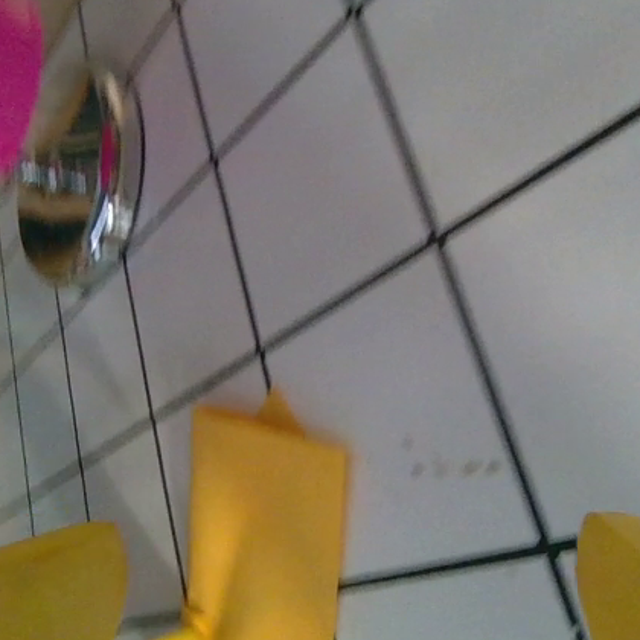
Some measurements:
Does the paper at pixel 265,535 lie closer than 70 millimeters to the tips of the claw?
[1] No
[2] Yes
[1]
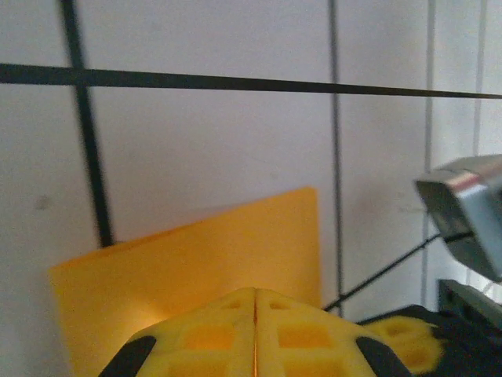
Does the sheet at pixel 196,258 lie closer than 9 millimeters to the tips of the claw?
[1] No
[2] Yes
[1]
